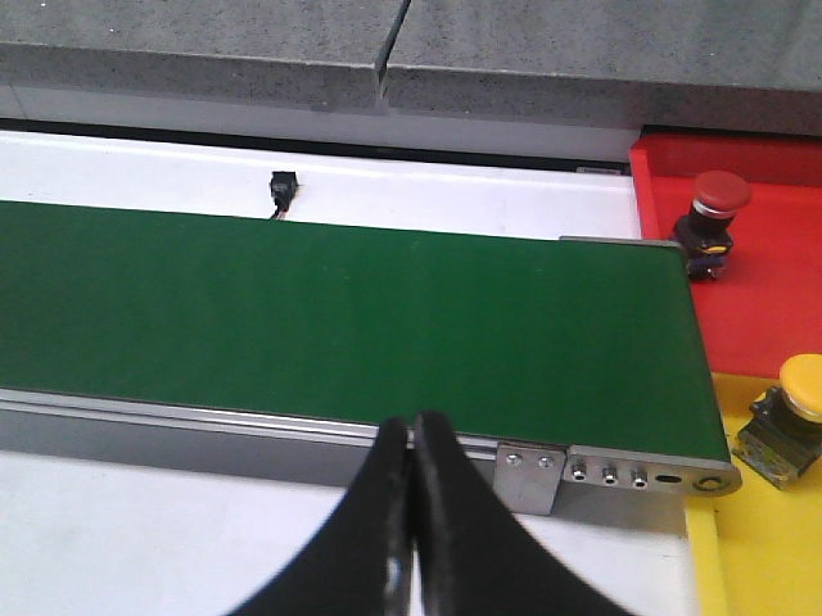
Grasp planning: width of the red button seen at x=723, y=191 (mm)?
~35 millimeters

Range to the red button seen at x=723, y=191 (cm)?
~42.3 centimeters

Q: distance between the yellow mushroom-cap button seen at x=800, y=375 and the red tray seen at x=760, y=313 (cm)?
~13.7 centimeters

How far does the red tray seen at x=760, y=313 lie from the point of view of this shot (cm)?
~44.8 centimeters

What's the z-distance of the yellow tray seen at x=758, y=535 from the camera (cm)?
~34.2 centimeters

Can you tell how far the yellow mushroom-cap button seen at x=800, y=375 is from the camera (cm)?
~32.3 centimeters

